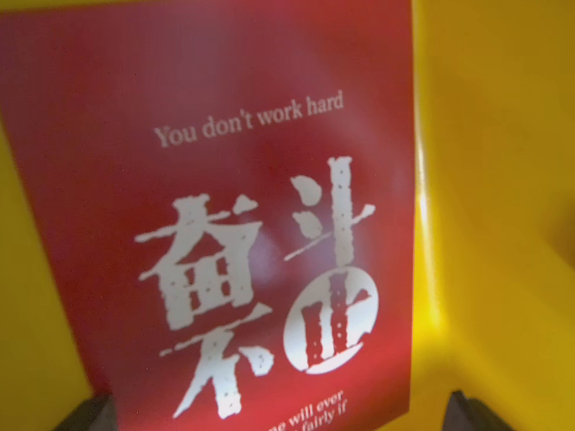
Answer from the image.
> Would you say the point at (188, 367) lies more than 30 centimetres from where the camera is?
no
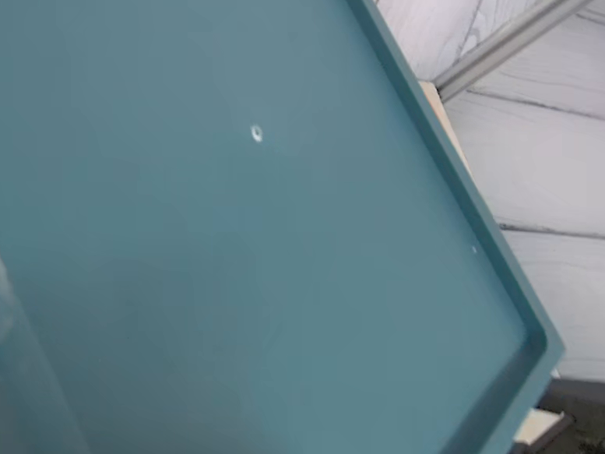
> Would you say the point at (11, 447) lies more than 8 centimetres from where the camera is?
no
